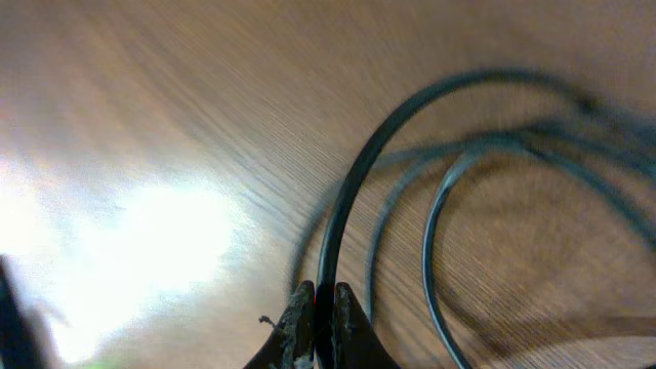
The spot at pixel (274, 188) — depth?
[A] 24.0 centimetres [B] 39.3 centimetres
[A]
Report the depth value at the spot at pixel (94, 349).
[A] 58.3 centimetres [B] 107.1 centimetres [C] 31.7 centimetres [D] 196.9 centimetres
[C]
What's the camera depth reading for the spot at pixel (238, 158)?
[A] 40.1 centimetres [B] 25.9 centimetres
[B]
Checking: how far is the spot at pixel (274, 188) from the spot at pixel (406, 36)?
[A] 7.0 centimetres [B] 25.3 centimetres [C] 13.3 centimetres
[C]
